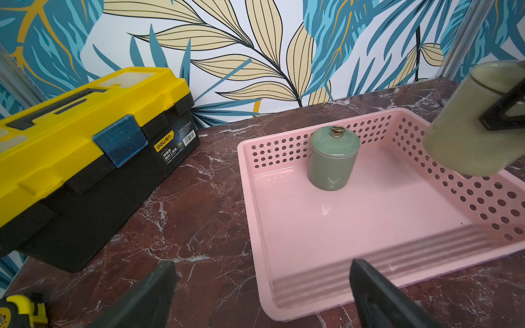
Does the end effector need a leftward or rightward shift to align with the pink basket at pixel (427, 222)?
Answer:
Right
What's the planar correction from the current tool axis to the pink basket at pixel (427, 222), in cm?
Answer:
25.7cm right, 11.8cm down
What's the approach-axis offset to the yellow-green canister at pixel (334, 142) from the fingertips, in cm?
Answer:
About 21.7cm
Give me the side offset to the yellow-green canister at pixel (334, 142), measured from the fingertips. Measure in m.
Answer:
0.117m right
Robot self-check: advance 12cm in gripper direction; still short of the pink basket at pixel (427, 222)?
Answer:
Yes
